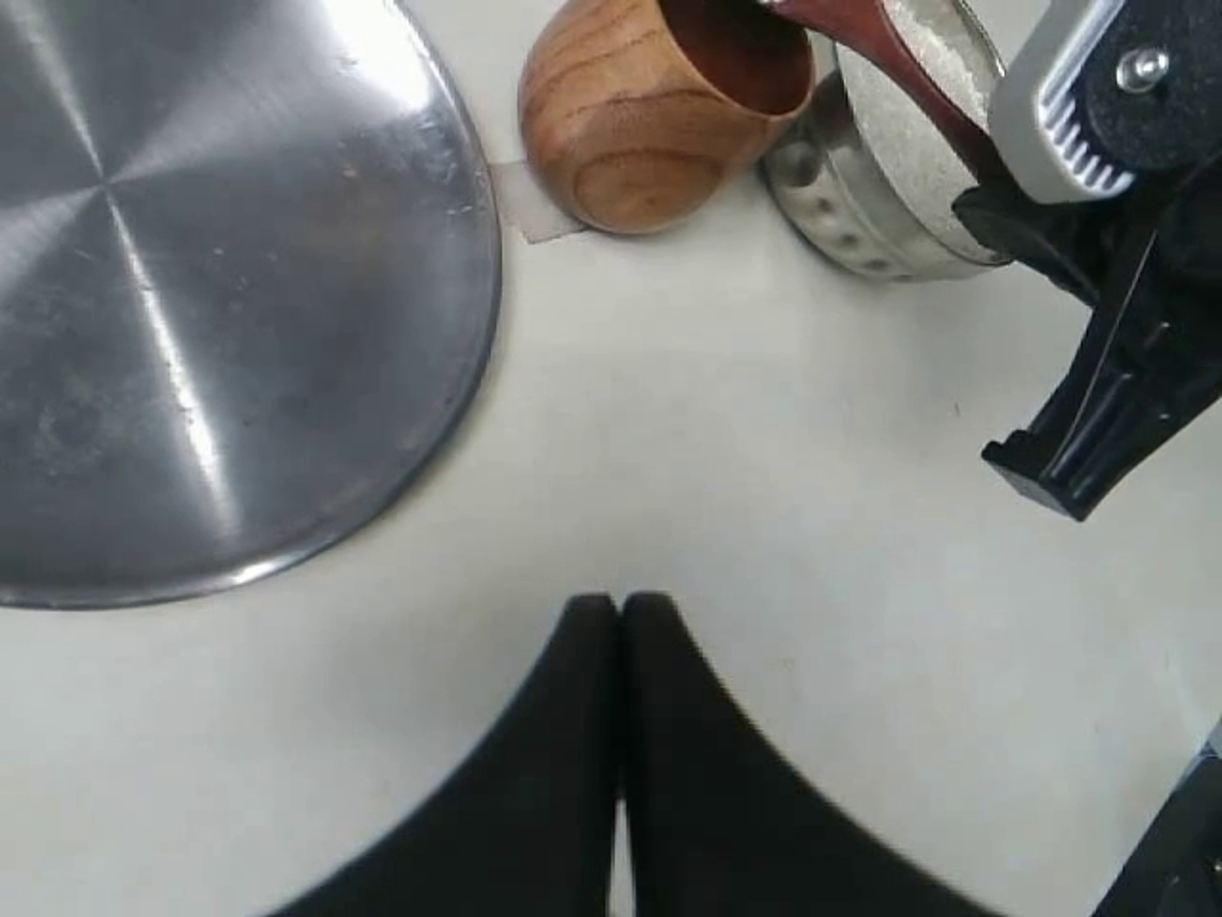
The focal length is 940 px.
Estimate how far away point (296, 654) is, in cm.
22.4
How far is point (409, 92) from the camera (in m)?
0.273
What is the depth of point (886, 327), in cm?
42.6
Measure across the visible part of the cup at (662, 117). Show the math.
Physical span ≈ 8.6 cm
Endpoints: (520, 117), (797, 117)
Span in pixels = 797 - 520 = 277 px
